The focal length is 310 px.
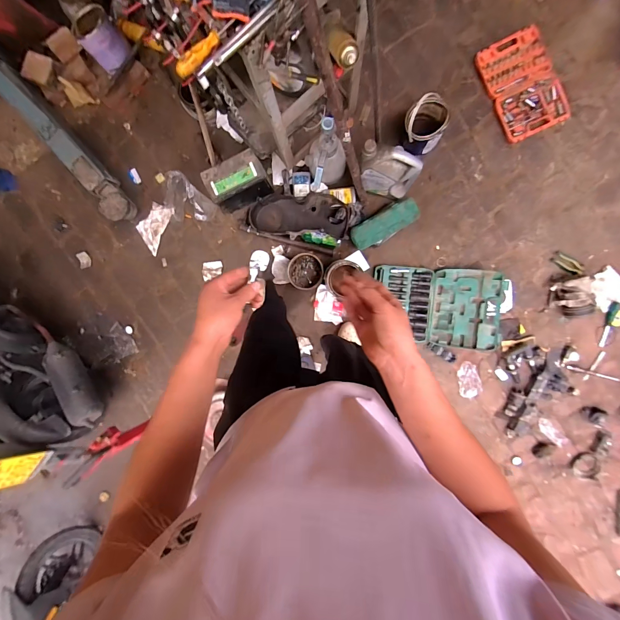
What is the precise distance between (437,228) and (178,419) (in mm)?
1242

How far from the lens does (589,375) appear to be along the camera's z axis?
4.212ft

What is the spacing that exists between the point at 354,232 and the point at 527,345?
0.848 m

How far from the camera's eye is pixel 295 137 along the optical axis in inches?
47.76

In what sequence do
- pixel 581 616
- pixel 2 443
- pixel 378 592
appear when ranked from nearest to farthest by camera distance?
pixel 378 592, pixel 581 616, pixel 2 443

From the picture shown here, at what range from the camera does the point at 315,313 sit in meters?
1.399

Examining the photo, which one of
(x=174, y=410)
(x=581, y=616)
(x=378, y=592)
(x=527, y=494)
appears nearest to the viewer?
(x=378, y=592)

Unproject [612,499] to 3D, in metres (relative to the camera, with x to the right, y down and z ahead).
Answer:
(1.300, 0.815, 1.336)

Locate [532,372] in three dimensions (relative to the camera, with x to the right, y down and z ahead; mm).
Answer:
(921, 259, 1288)

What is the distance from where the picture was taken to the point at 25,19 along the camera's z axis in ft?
3.863

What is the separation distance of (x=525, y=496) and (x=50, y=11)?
2.797m

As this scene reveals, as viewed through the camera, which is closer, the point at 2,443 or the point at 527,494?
the point at 2,443

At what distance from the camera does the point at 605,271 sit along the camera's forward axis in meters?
1.224

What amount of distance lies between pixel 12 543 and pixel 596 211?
10.077 ft

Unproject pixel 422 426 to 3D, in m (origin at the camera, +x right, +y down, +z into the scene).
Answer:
(0.136, 0.141, 0.376)

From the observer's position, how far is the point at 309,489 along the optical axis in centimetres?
23.8

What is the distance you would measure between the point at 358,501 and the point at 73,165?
1557mm

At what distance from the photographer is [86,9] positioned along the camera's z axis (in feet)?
3.739

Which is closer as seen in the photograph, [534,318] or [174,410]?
[174,410]

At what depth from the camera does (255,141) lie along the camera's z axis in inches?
42.75

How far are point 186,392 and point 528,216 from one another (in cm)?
142.8

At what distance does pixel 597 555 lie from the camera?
4.483ft

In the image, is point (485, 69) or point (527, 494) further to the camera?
point (527, 494)
